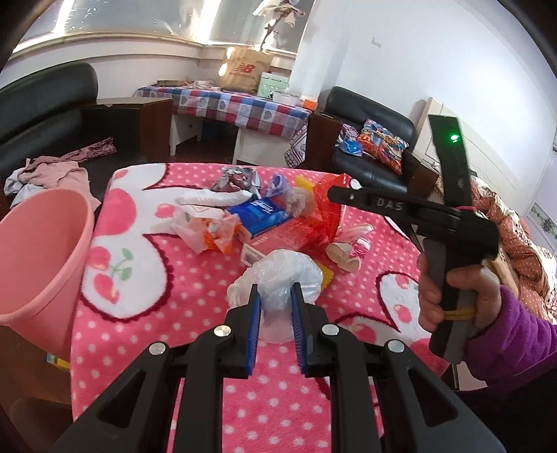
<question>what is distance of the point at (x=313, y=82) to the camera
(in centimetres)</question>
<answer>139.7 centimetres</answer>
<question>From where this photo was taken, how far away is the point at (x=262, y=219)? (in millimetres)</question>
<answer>261 millimetres</answer>
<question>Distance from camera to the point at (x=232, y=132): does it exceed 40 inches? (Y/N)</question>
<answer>Y</answer>
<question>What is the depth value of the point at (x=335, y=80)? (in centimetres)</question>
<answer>142.9 centimetres</answer>
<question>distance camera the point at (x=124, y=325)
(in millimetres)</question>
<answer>140 millimetres</answer>
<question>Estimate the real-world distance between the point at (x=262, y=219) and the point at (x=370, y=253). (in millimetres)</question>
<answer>180 millimetres</answer>
